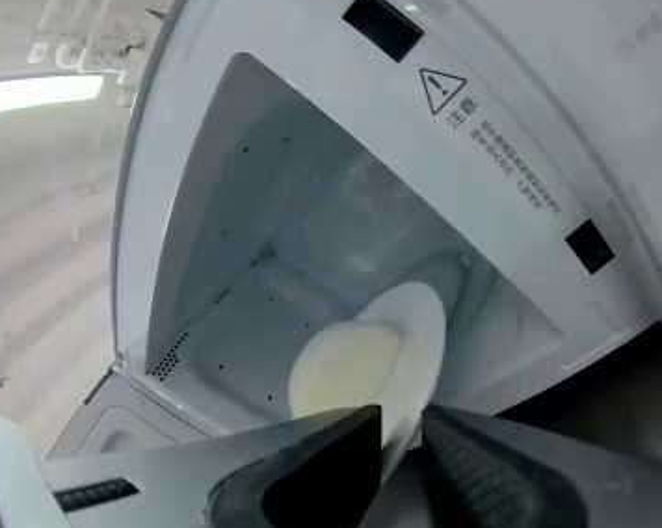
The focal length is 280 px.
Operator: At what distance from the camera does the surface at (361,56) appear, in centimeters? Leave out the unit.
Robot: 7.2
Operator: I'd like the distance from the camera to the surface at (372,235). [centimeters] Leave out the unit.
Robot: 41.2
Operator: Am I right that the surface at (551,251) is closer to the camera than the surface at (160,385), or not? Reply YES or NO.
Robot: YES
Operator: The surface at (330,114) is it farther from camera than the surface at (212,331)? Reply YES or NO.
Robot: NO
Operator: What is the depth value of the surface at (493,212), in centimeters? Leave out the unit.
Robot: 8.2
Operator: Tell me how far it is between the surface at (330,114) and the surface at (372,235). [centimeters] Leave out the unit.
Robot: 33.3
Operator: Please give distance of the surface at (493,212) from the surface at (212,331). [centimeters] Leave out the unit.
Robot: 31.2
